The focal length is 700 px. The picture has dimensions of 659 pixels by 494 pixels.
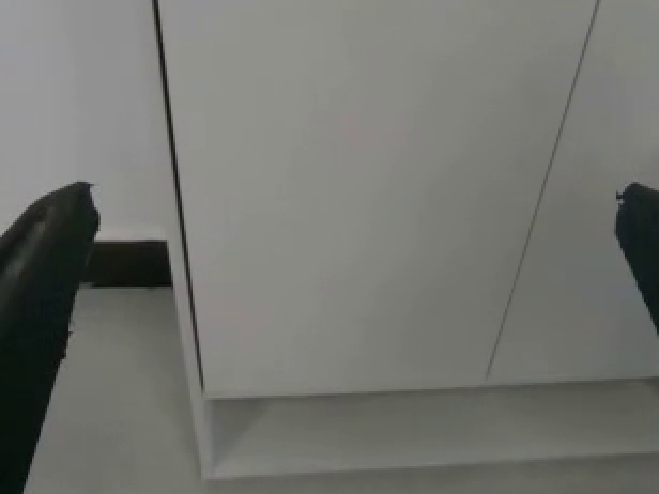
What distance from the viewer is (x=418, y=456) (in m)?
0.547

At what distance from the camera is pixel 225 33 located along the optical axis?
10.88 inches

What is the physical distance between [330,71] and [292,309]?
0.476 feet

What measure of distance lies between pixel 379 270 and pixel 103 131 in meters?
0.295

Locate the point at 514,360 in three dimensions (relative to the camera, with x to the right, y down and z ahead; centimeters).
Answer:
(11.8, 7.3, 45.5)

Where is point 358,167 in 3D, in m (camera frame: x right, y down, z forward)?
(0.013, -0.037, 0.325)

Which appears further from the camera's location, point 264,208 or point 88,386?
point 88,386

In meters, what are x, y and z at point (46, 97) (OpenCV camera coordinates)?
(-0.219, -0.116, 0.529)

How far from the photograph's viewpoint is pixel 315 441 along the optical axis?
55.3 cm

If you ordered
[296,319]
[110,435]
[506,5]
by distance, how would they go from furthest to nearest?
[110,435], [296,319], [506,5]

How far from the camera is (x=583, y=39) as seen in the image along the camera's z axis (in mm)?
299

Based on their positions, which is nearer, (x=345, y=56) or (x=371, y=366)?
(x=345, y=56)

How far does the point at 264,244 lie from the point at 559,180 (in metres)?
0.154

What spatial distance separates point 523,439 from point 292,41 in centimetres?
40.0

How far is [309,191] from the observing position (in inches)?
13.08

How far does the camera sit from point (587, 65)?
313 millimetres

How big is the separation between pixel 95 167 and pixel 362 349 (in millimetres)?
297

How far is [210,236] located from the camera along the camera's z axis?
348 millimetres

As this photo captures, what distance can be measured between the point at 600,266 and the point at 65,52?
0.397m

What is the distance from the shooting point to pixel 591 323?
0.446 m

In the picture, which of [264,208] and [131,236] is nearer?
[264,208]

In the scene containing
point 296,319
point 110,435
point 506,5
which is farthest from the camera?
point 110,435

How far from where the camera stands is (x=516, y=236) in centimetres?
36.6
